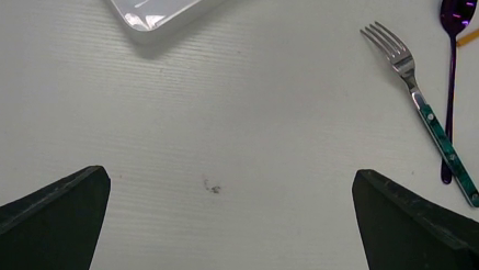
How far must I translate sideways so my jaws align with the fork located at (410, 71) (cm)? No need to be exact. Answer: 16 cm right
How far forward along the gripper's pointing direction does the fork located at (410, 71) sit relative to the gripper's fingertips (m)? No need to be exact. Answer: 0.22 m
